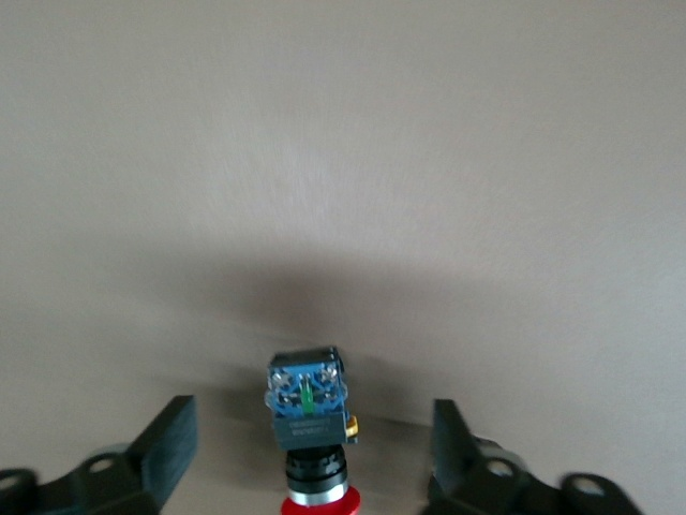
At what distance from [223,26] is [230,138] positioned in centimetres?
5.5

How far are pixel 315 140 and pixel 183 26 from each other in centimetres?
8.4

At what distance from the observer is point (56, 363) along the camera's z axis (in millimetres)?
206

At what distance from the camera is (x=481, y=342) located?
0.219m

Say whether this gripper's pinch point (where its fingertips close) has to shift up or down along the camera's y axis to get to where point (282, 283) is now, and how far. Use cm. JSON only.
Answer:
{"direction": "up", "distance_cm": 4.7}

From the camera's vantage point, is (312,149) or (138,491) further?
(312,149)

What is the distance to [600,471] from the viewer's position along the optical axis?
22.6cm

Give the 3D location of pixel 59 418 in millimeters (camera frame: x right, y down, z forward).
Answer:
(-145, 81, 208)

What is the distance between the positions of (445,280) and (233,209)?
0.374 ft

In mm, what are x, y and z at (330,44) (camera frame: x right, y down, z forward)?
(-8, -107, 206)

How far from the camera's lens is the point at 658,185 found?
0.722 ft

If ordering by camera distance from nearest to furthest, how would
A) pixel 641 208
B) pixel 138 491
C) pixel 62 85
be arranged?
pixel 138 491, pixel 62 85, pixel 641 208

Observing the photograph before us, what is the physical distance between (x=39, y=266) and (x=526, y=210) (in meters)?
0.249

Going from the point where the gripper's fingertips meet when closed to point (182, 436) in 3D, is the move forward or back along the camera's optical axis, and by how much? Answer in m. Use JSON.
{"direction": "back", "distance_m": 0.025}

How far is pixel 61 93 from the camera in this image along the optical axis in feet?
0.655

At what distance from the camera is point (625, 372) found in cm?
22.4

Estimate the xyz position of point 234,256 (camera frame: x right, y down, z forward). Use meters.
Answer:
(-0.056, -0.001, 0.209)

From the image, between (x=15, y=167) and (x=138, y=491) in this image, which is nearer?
(x=138, y=491)

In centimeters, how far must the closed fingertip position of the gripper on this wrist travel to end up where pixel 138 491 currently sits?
7.4

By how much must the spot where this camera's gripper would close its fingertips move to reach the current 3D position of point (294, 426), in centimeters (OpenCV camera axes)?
(-1.2, 1.6, 2.3)

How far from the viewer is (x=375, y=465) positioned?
0.219 m

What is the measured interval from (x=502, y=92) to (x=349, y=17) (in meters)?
0.086

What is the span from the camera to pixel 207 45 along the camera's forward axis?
0.665 ft

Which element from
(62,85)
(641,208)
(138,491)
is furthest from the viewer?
(641,208)

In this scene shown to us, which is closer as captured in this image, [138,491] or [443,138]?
[138,491]

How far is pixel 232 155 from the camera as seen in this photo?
20.6cm

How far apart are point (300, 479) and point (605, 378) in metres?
0.169
